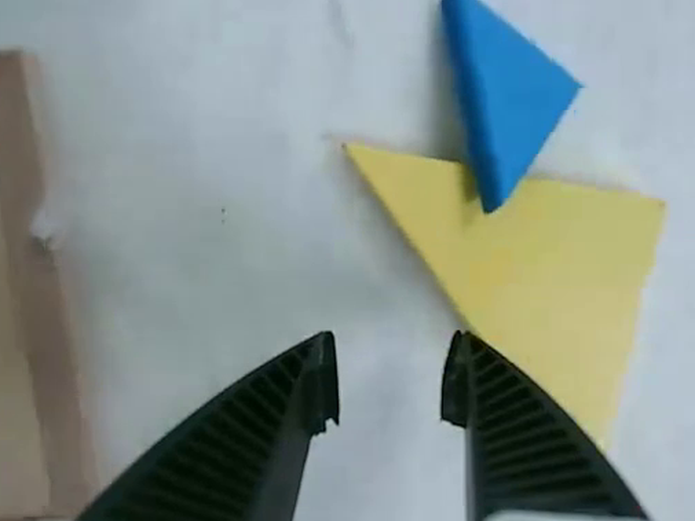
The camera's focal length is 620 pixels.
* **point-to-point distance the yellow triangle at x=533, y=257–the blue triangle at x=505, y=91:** 0.037 metres
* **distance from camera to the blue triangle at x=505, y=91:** 0.129 metres
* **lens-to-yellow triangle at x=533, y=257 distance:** 0.139 metres
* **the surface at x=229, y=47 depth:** 0.139 metres
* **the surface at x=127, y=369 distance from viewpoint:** 0.149 metres
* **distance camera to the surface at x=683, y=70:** 0.138 metres
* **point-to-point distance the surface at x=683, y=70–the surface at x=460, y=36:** 0.053 metres
